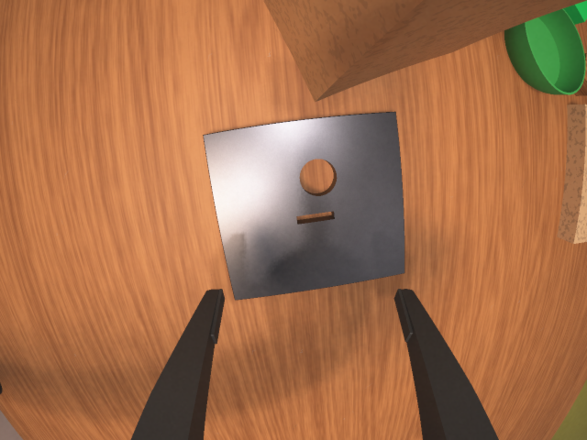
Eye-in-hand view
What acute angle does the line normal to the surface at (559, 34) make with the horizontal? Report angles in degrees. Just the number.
15

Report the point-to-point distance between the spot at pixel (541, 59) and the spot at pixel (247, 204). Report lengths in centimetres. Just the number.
29.5

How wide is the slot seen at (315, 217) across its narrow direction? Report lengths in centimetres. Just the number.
0.6

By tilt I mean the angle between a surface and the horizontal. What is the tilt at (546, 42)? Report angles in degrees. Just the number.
0

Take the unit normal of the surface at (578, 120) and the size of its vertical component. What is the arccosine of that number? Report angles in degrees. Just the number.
90

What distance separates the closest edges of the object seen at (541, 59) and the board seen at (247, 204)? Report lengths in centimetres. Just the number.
13.0

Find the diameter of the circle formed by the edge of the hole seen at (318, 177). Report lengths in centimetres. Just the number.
2.5

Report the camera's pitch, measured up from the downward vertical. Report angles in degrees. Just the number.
15

